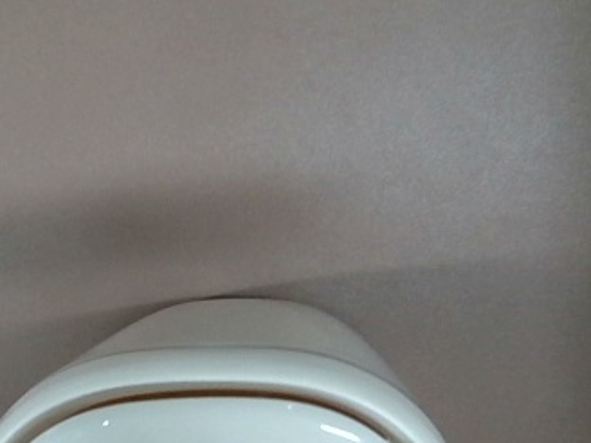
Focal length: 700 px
The distance between the camera and pixel (8, 126) comes out to 29.0 centimeters.
The distance between the camera and pixel (251, 31) comes out to 29.0 centimeters.
The distance between the camera and pixel (399, 150) comes out to 29.2 centimeters.
The distance between the camera and pixel (143, 431) comes out to 15.9 centimeters.
The distance between the camera and pixel (45, 207) comes out to 29.2 centimeters.
The distance between the camera and pixel (24, 341) comes out to 29.4 centimeters.
Pixel (481, 384) lies at a distance from pixel (251, 31) of about 17.6 centimeters.
Pixel (143, 431) lies at a distance from pixel (399, 150) of about 17.3 centimeters.
